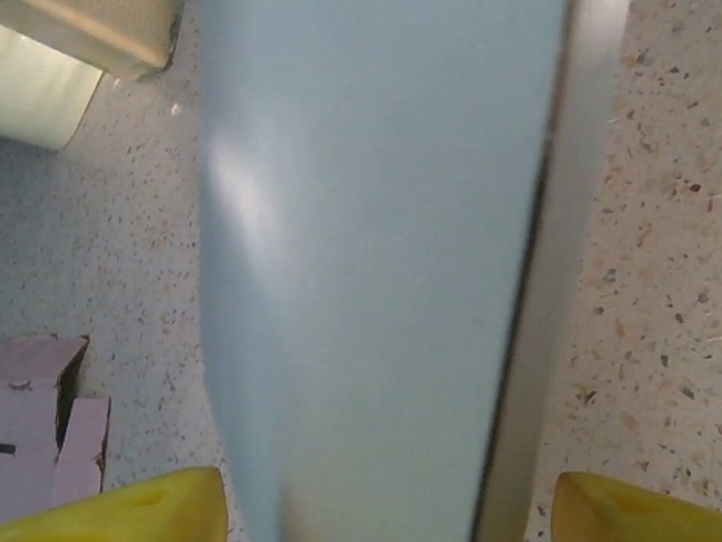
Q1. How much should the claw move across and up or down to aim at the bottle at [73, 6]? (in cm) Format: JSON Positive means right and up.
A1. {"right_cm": -14.3, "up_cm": 6.2}

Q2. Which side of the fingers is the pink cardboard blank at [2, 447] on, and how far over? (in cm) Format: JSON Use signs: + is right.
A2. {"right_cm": -20.6}

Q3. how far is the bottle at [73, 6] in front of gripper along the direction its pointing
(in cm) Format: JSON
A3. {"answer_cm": 22.4}

